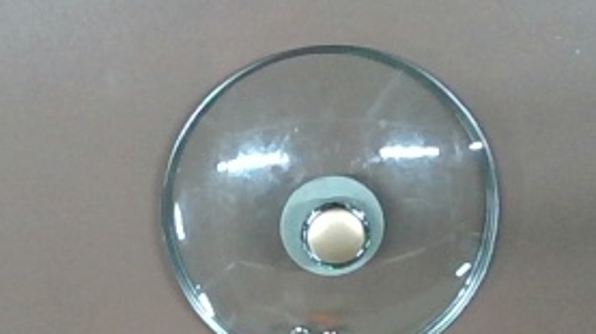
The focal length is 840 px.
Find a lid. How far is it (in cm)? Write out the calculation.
Position in the image: (334, 184)
Opposite edges: (162, 209), (498, 209)
Size in the image = 498 - 162 = 336 px
True size ≈ 24.0 cm
Distance from the camera = focal length × true size / size in the image = 840 × 24.0 / 336 = 60.0 cm
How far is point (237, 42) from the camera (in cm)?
58.9
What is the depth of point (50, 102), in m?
0.603
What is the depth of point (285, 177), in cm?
59.9
